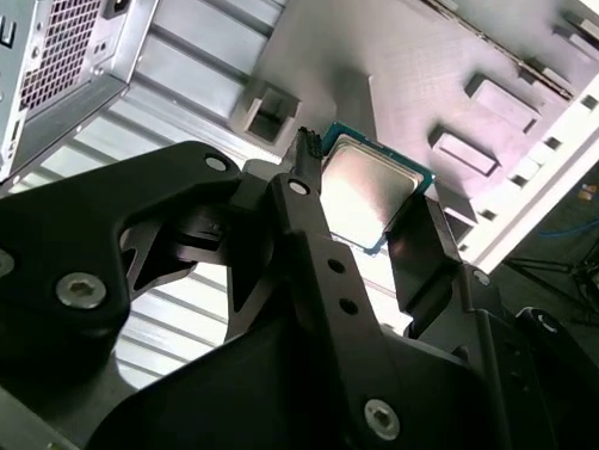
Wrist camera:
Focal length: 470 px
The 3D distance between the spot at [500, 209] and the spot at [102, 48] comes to 33.6 centimetres.
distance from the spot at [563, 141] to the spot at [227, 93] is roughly 27.1 centimetres
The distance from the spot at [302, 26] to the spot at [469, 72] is 12.5 centimetres.
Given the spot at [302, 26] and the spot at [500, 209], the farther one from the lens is the spot at [500, 209].
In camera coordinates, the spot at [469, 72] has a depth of 33.7 centimetres.
